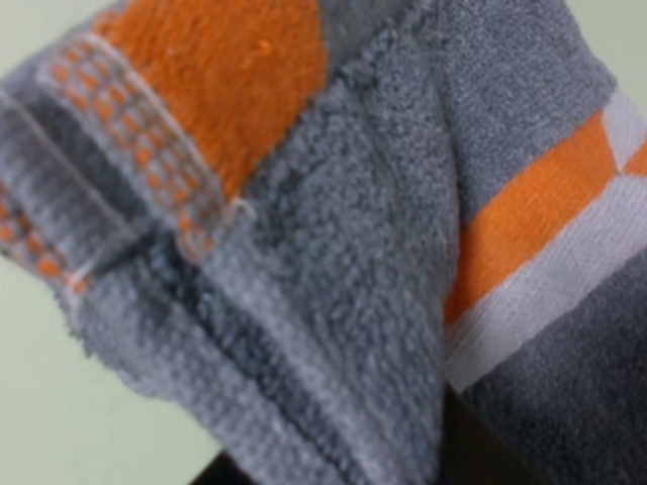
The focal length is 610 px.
pixel <28, 292> distance from lens	0.205 m.
pixel <22, 321> camera range	0.205 m.
pixel <32, 354> distance from lens	0.204 m.
lens-to-pixel <55, 466> distance	0.204 m.
pixel <628, 32> depth from viewpoint	0.205 m.
